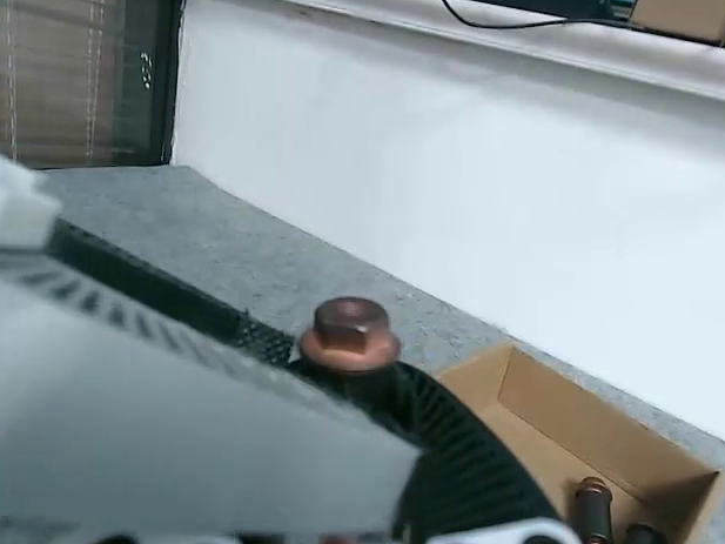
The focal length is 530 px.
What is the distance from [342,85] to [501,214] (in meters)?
0.240

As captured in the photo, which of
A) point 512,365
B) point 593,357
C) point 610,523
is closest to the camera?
point 610,523

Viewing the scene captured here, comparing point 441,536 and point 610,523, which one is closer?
point 441,536

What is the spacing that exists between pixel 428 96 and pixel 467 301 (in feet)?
0.692

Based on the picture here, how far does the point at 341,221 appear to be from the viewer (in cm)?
63.0

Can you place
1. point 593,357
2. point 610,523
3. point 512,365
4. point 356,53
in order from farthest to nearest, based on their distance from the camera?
point 356,53 → point 593,357 → point 512,365 → point 610,523

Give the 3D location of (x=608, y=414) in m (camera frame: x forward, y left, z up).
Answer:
(0.337, -0.158, -0.091)

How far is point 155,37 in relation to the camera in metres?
0.723

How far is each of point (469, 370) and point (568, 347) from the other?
16.8 cm

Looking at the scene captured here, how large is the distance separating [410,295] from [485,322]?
8.5cm

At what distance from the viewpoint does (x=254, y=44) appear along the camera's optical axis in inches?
26.43

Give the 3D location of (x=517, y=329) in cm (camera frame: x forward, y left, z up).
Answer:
(50.8, -15.0, -5.6)

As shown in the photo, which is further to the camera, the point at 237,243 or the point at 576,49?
the point at 237,243

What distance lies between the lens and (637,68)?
0.406 metres

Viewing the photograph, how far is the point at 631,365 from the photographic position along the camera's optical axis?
44.6cm

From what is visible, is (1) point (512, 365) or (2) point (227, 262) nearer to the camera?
(1) point (512, 365)

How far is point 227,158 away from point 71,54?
0.220 metres

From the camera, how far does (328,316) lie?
0.114 metres

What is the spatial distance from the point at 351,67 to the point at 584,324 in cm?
36.4

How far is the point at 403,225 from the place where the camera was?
575mm

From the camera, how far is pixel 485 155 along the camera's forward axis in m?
0.502

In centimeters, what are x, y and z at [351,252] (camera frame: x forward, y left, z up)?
(62.7, 1.2, 2.4)

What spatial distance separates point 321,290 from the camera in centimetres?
53.2
